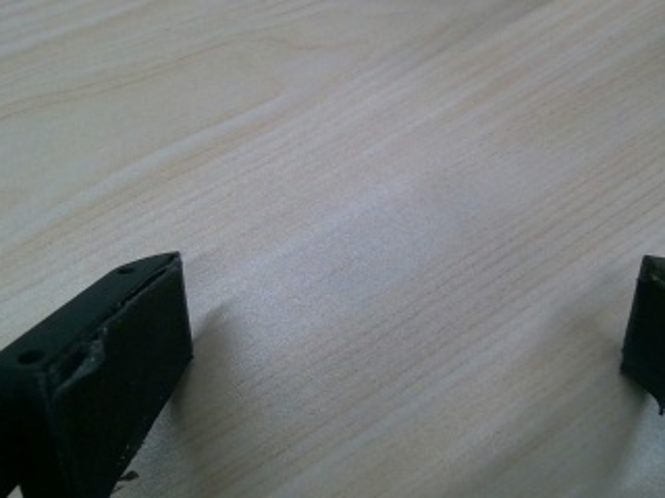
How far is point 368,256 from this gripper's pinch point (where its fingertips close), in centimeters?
1.1

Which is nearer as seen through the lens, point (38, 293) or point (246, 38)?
point (38, 293)

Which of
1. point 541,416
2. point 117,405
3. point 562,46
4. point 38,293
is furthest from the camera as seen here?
point 562,46

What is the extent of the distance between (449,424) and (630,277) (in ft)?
0.19

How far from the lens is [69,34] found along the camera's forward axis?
153 millimetres

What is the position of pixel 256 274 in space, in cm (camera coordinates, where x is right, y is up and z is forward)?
(-1.8, -0.6, 11.1)

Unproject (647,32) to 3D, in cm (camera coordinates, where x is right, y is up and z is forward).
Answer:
(10.2, 7.1, 13.8)

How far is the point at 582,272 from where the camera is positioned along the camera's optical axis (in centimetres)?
10.5

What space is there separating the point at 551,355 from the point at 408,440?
37 millimetres

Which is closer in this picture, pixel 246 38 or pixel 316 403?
pixel 316 403

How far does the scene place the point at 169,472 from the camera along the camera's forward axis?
0.09m

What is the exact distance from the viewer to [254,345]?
104mm

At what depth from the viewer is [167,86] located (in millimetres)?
140

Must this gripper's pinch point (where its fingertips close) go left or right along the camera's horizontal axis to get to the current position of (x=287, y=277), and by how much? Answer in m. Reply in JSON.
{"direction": "left", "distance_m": 0.029}

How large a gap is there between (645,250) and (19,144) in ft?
0.56

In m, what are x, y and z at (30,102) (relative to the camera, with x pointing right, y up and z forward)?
(-0.090, 0.044, 0.140)

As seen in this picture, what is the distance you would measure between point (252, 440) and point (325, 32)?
123 mm

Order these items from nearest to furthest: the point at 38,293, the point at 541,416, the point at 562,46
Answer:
the point at 541,416 < the point at 38,293 < the point at 562,46

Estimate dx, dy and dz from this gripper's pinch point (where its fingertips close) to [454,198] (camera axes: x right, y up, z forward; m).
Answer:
(0.014, 0.021, 0.004)

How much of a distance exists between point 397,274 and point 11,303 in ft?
0.30

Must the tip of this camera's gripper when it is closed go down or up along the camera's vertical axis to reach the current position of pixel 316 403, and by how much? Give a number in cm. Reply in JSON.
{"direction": "down", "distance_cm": 2.6}

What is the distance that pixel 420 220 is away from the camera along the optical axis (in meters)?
0.11

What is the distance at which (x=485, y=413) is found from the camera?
94mm

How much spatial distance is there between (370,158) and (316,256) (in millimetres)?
32

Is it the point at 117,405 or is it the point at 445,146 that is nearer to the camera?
the point at 117,405

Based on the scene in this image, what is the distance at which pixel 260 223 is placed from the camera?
4.63 inches

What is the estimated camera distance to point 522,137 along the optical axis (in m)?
0.12
